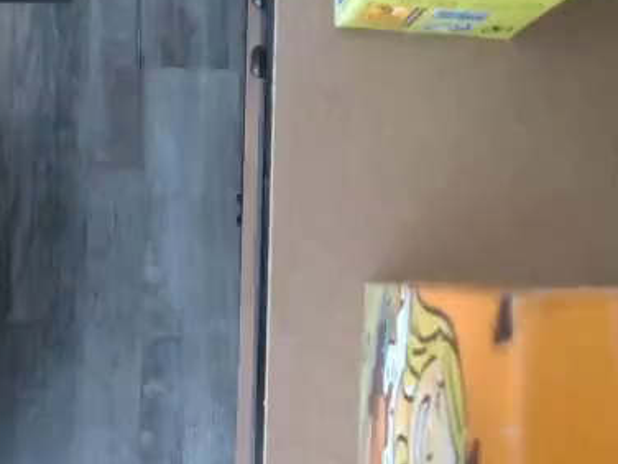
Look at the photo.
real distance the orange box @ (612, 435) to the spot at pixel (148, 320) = 34.6 inches
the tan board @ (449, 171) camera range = 10.4 inches
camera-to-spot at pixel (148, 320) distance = 38.1 inches
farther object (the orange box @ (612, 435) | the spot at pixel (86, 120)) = The spot at pixel (86, 120)
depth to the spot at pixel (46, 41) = 38.4 inches
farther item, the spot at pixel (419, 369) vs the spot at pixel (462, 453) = The spot at pixel (419, 369)
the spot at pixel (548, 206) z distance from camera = 10.4 inches
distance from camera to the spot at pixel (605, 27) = 10.6 inches
